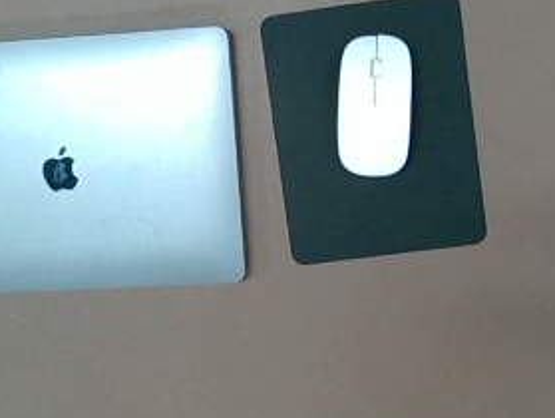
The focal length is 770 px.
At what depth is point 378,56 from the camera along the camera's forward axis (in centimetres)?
60.7

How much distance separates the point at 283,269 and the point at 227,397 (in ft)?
0.40

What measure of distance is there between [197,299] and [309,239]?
0.11 m

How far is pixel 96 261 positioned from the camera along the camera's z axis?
673 millimetres

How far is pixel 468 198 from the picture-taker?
2.061 feet

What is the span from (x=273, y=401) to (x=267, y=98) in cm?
25.9

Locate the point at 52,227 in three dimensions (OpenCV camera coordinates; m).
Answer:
(-0.189, 0.016, 0.674)

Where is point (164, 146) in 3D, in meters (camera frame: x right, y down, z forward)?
(-0.092, -0.052, 0.650)

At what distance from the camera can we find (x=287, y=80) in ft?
2.09

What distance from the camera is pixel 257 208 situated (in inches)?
25.73

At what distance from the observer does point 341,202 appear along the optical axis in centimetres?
64.2

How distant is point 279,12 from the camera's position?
0.63 meters

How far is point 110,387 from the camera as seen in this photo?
69.1 cm

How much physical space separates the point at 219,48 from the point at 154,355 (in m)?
0.27

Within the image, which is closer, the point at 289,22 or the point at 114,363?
the point at 289,22

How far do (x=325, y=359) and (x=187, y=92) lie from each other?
0.827ft

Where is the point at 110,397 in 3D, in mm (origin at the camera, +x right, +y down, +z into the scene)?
(-144, 164, 692)

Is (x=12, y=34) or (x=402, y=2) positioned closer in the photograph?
(x=402, y=2)

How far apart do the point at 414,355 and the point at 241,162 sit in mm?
219

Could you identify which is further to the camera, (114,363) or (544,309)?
(114,363)

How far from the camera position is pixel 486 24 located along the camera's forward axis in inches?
23.99
